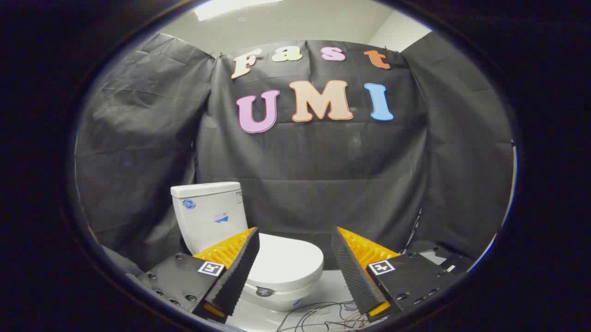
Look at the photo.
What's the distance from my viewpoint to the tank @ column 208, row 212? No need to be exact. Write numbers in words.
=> Fifty-two centimetres.
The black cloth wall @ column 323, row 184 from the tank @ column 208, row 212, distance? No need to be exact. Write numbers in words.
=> Sixty centimetres.
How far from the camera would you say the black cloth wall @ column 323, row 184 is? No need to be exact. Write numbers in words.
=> Eighty-three centimetres.
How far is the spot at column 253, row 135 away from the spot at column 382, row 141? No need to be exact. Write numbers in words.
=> Seventy-five centimetres.
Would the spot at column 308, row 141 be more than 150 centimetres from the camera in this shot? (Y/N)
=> N.
